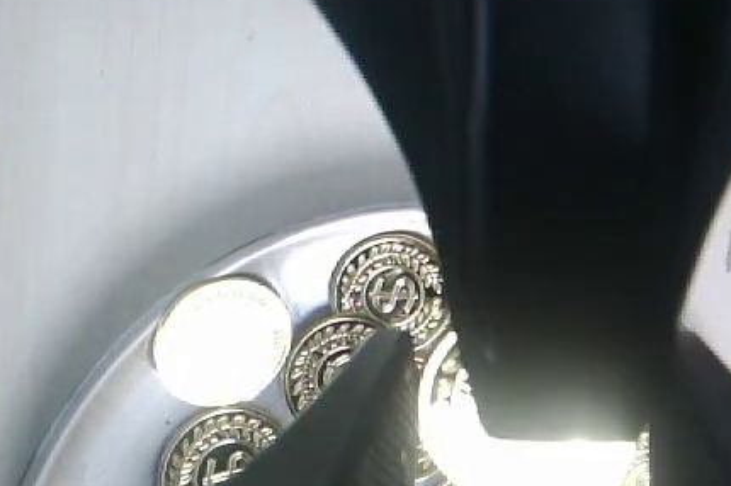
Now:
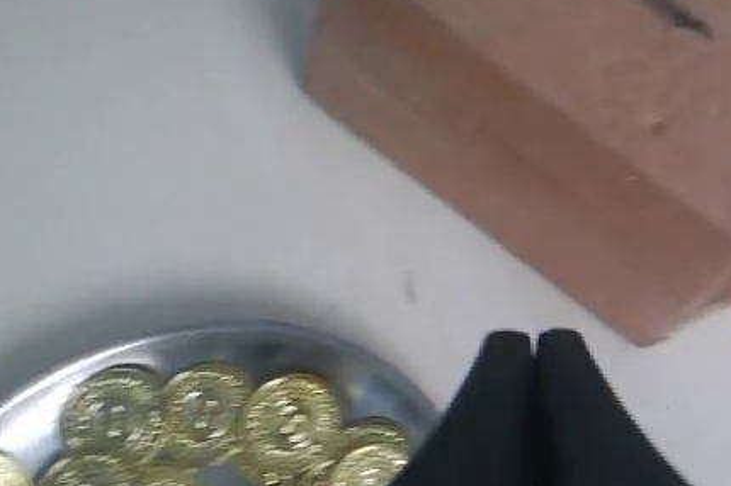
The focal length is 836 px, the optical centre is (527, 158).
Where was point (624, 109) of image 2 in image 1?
out of view
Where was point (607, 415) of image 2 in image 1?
on the gripper
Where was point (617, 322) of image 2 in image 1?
out of view
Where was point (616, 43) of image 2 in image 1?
out of view
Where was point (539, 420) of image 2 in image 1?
on the gripper
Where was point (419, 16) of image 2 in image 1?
out of view
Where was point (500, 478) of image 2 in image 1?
on the gripper
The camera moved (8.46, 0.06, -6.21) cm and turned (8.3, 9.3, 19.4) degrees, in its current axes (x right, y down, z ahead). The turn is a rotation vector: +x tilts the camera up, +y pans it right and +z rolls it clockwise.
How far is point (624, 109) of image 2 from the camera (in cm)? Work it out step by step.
Same point in image 1: out of view, so can't triangulate
Depth by eye: about 28.3 cm
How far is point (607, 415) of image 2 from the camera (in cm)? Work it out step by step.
Same point in image 1: it moves with the camera, so can't triangulate
Depth by eye: about 9.2 cm
